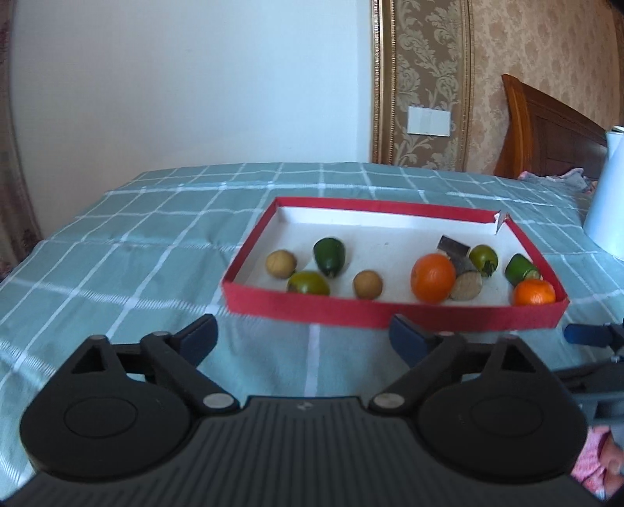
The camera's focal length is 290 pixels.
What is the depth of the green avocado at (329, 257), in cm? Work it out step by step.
True span ≈ 3.9 cm
Endpoints: (329, 237), (329, 277)
Apparent span = 277 − 237 = 40 px
Distance from the camera = focal length × true span ÷ apparent span = 290 × 3.9 ÷ 40 = 28.3 cm
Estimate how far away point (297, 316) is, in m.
0.223
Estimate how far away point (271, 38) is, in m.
0.691
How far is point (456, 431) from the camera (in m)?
0.045
